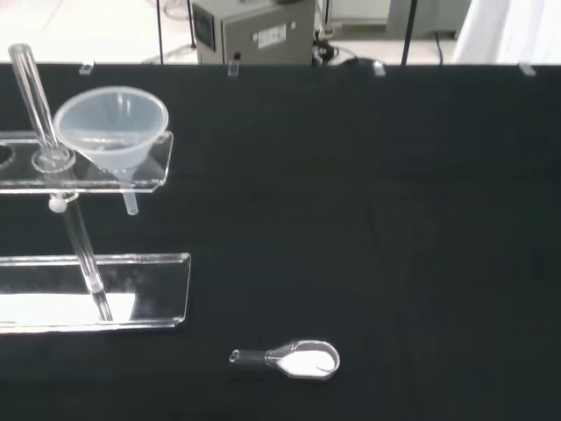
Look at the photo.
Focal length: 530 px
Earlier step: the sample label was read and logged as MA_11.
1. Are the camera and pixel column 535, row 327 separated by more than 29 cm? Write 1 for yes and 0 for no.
1
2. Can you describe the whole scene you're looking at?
A black surface holds a clear rack on the left, with a translucent funnel and a slanted glass tube in it. A small glass vessel with a rounded body lies on its side nearer the bottom of the view. Beyond the black surface there is a grey box-shaped device and some cables.
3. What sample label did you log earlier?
The sample label I logged was MA_11.
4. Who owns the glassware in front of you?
Can't tell from the photo.
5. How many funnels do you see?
One.
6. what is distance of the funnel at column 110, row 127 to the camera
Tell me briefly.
Maybe 47.5 cm.
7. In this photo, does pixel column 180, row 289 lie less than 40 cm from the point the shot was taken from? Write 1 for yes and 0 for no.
0
